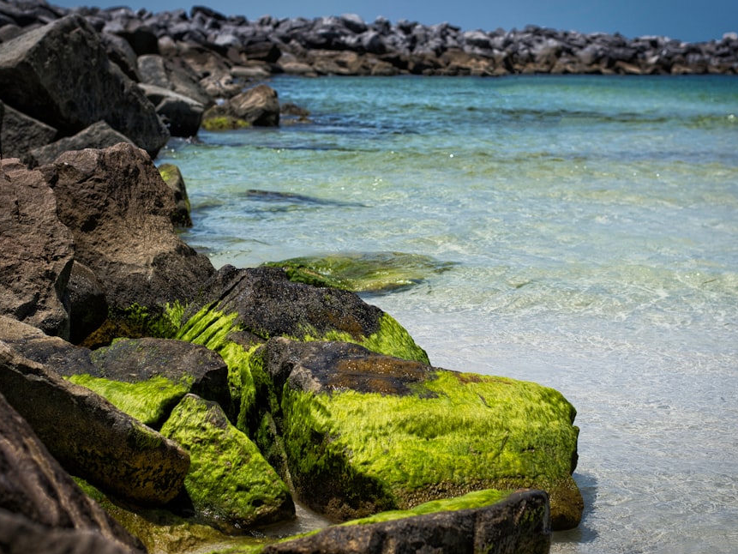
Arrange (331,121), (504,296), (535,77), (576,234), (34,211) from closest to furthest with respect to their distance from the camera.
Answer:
1. (34,211)
2. (504,296)
3. (576,234)
4. (331,121)
5. (535,77)

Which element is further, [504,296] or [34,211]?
[504,296]

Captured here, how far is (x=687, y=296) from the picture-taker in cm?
736

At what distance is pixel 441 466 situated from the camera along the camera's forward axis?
11.9 ft

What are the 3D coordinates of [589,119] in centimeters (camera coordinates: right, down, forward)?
(606, -433, 2518)

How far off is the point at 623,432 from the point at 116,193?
3510mm

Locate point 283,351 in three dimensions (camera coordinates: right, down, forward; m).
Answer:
(-0.39, 0.34, 4.14)

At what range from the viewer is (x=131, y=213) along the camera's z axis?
19.6ft

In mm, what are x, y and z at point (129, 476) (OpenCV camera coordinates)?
(-884, 736, 3369)

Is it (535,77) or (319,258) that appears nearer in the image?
(319,258)

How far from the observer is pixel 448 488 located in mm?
3573

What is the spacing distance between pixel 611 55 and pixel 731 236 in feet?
209

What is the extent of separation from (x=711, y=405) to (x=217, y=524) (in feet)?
9.81

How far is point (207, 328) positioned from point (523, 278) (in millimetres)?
3648

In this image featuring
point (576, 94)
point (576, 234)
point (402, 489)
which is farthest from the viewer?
point (576, 94)

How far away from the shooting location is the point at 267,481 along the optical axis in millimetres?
3615

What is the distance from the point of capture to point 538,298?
721cm

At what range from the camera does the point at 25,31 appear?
1463cm

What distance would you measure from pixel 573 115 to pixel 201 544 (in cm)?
2517

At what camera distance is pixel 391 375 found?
13.3 feet

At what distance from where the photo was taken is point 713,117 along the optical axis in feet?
87.3

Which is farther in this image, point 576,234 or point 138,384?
point 576,234

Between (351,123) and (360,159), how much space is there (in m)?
7.77
